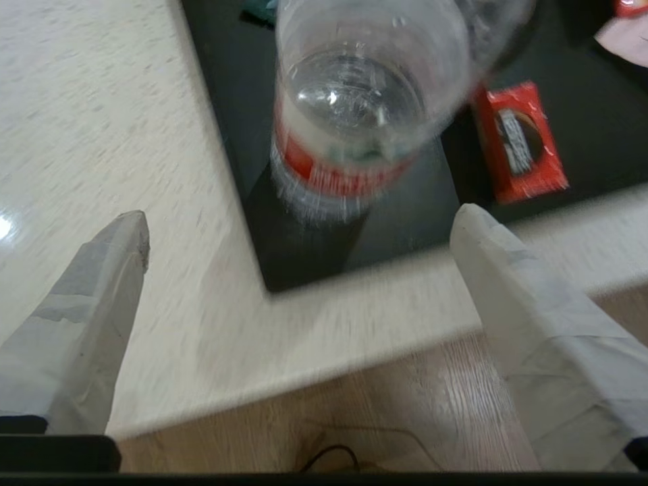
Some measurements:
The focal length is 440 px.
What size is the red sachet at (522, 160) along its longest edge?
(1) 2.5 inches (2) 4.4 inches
1

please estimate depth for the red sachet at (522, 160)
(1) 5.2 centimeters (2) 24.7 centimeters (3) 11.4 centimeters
2

